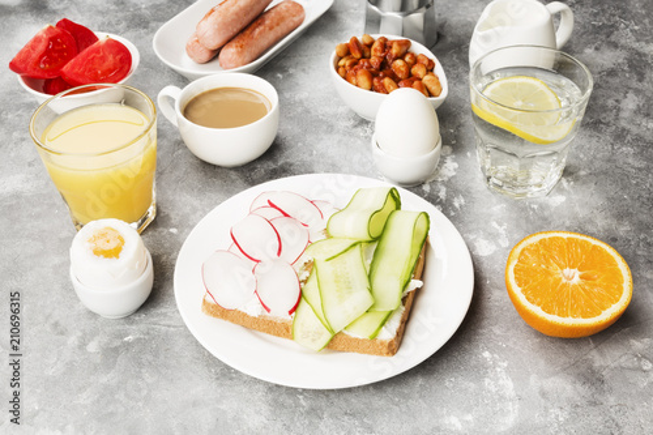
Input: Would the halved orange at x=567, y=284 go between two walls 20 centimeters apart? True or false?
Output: true
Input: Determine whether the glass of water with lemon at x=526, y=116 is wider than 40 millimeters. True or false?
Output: true
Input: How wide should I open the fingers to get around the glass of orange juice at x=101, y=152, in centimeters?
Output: 8.1 centimeters
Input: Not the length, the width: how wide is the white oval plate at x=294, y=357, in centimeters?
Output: 18.8 centimeters
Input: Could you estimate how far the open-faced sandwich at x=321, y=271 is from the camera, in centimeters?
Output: 66.6 centimeters
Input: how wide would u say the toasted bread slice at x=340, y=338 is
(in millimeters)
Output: 129 millimeters
